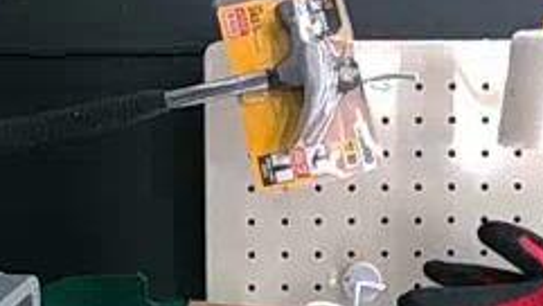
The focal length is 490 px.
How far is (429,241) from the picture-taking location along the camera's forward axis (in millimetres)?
440

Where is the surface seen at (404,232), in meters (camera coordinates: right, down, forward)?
(0.113, 0.069, 0.437)

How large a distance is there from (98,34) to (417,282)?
36.8 cm

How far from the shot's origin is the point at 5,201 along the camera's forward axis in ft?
1.45

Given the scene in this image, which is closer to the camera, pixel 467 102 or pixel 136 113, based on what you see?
pixel 136 113

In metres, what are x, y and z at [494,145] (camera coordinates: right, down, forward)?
(0.190, -0.007, 0.441)

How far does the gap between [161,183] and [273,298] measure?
14.7 cm

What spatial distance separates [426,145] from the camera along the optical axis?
43.5 cm

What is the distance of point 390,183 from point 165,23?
0.830ft

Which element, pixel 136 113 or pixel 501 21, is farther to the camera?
pixel 501 21

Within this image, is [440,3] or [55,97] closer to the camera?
[55,97]

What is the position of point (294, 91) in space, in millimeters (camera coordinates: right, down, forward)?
(15, -43, 343)

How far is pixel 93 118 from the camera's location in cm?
33.7

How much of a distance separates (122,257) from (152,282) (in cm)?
3.7

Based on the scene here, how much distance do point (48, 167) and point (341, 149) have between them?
0.28 m

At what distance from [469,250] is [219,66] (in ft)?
0.88

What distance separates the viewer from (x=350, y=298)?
0.43 m

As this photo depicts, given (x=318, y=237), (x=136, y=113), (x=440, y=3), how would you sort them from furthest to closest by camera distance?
(x=440, y=3) > (x=318, y=237) > (x=136, y=113)

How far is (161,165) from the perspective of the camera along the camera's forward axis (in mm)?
454

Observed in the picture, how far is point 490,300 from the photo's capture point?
0.33 meters

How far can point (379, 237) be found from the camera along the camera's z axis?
1.428 feet

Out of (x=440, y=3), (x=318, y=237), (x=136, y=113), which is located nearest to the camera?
(x=136, y=113)

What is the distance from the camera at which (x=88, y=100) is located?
17.43 inches
